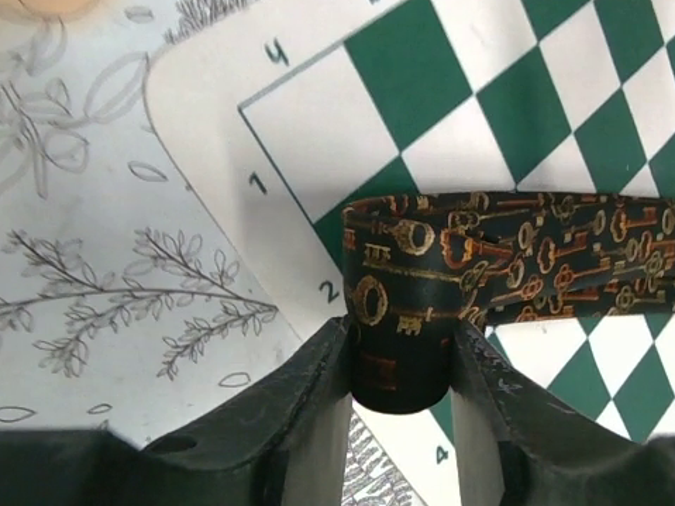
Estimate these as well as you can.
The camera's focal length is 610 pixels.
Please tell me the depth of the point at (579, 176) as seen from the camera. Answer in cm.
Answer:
about 23.0 centimetres
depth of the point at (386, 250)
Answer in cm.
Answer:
about 12.6 centimetres
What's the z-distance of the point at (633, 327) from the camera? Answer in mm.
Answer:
about 256 millimetres
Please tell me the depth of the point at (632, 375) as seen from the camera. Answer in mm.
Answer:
about 259 millimetres
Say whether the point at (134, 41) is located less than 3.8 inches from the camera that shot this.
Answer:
no
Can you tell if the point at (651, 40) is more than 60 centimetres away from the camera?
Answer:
no
